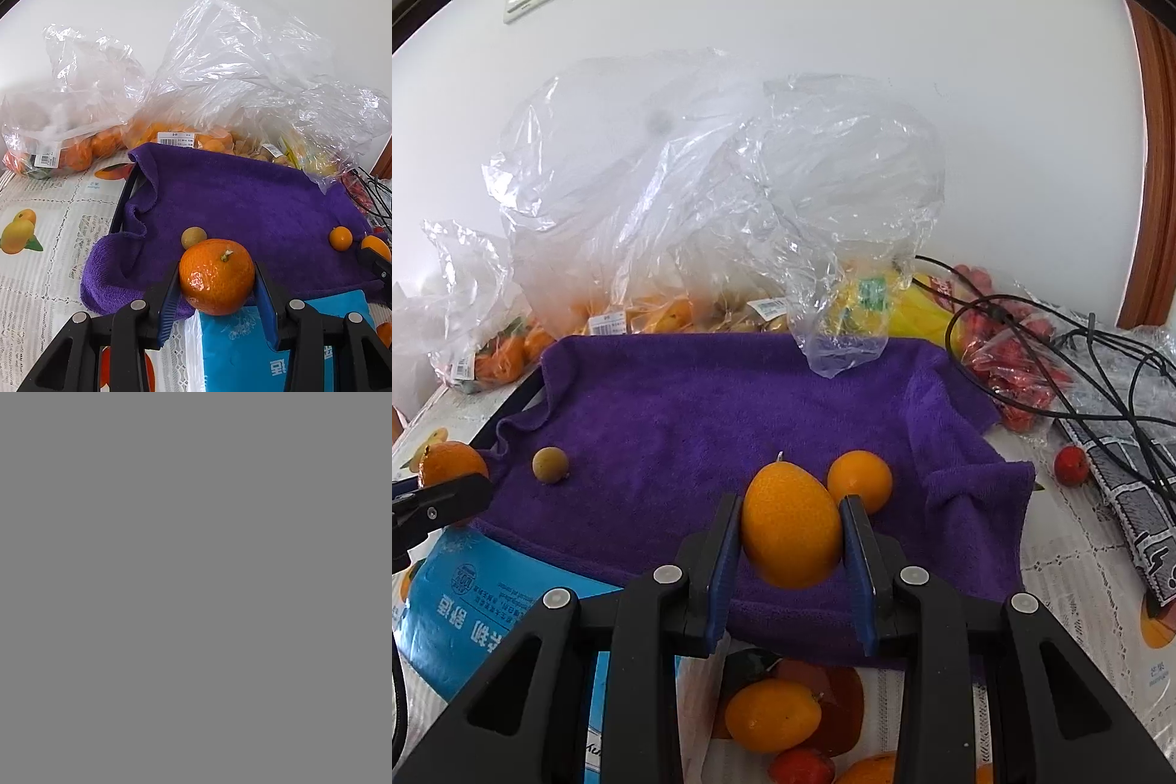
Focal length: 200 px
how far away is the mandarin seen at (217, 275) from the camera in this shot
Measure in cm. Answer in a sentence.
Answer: The distance from the camera to the mandarin seen at (217, 275) is 8.9 cm.
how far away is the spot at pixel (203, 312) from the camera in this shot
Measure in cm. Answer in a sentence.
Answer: The distance from the camera to the spot at pixel (203, 312) is 9.4 cm.
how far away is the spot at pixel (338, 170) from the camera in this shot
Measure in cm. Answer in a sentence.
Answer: The distance from the camera to the spot at pixel (338, 170) is 21.6 cm.
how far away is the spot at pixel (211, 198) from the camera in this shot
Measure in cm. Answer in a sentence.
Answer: The distance from the camera to the spot at pixel (211, 198) is 25.6 cm.
